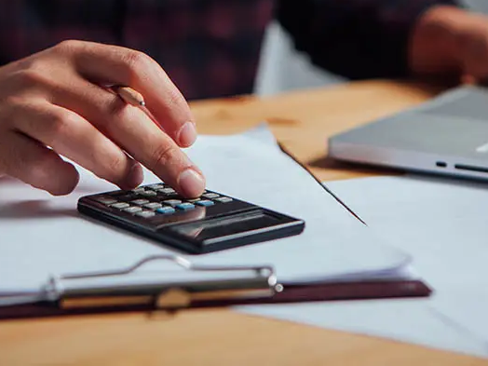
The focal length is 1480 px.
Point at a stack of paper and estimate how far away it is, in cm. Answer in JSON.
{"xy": [64, 240], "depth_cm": 64.7}
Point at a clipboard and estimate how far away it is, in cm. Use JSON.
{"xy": [103, 299], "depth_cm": 58.8}
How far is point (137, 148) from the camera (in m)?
0.718
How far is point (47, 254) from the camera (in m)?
0.629
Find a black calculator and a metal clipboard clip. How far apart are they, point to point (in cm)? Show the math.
Black calculator: at (189, 219), depth ≈ 65.7 cm
Metal clipboard clip: at (166, 289), depth ≈ 59.2 cm
Difference across the image ≈ 2.5 cm
Depth difference = 65.7 - 59.2 = 6.5 cm
Distance = √(difference across the image² + depth difference²) = √(2.5² + 6.5²) = 7.0 cm
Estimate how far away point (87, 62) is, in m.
0.745
